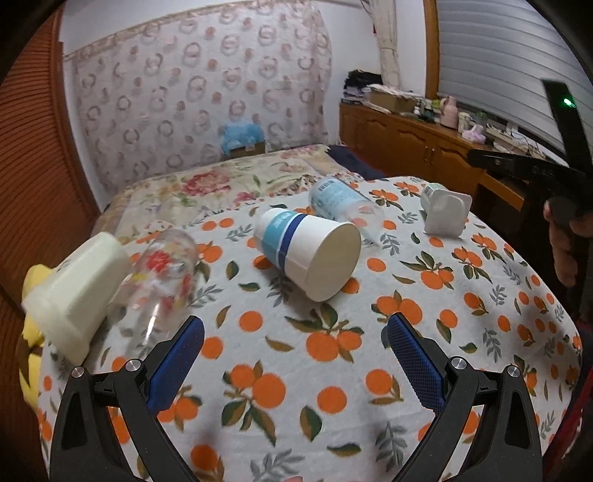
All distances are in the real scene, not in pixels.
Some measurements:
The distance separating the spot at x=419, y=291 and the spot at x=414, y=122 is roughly 58.9 in.
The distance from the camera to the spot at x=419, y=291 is 7.9 in.
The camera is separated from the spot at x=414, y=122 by 46.9 in.
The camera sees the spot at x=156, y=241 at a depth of 7.4 in.
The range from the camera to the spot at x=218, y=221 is 11.9 in.
